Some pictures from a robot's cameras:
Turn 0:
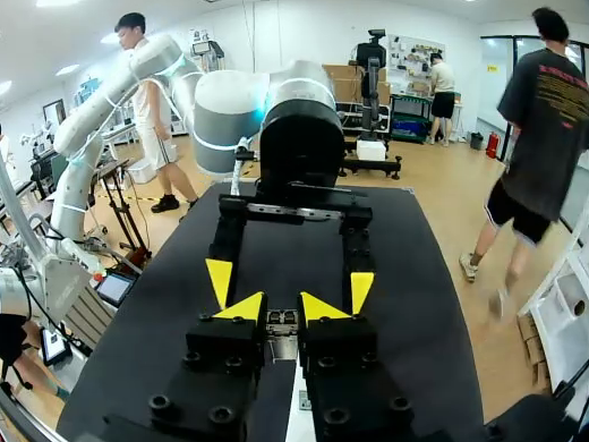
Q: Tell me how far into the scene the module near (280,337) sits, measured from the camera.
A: 4.0 inches or so.
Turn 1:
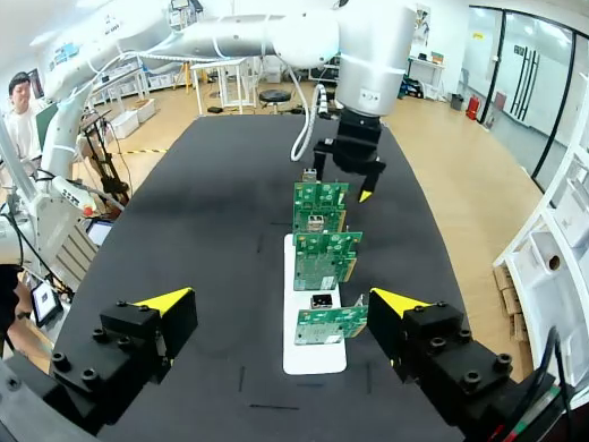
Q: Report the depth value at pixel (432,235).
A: 16.1 inches.
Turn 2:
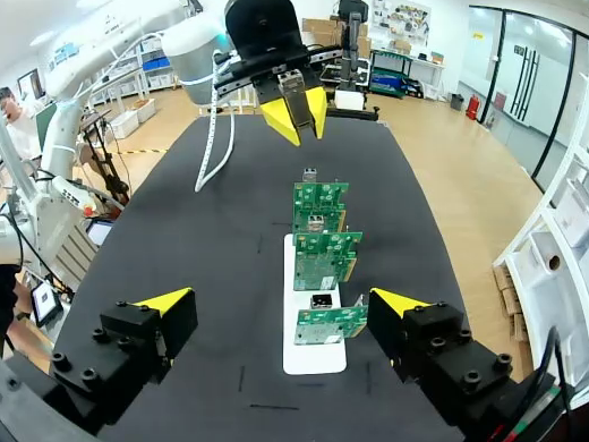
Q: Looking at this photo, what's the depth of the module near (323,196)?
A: About 11.4 inches.
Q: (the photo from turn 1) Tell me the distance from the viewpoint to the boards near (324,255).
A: 10.1 inches.
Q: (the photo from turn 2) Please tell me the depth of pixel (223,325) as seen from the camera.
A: Looks like 11.7 inches.
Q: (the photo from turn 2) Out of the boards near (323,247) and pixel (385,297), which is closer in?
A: Pixel (385,297) is closest.
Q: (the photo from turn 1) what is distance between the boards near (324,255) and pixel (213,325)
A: roughly 7.2 inches
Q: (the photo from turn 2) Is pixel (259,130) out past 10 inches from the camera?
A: Yes.
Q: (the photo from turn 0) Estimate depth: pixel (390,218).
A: Close to 23.9 inches.
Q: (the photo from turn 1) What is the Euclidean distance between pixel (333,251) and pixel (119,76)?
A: 143.8 inches
